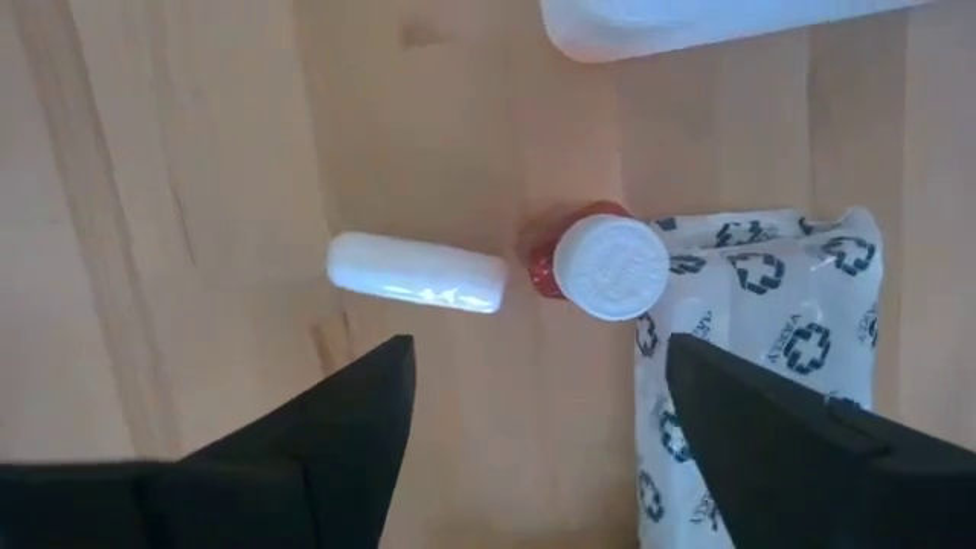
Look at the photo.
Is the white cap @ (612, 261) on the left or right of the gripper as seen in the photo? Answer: right
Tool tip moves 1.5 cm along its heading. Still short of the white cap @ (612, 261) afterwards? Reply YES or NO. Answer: YES
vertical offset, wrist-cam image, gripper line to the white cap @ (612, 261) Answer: up: 1.0 cm
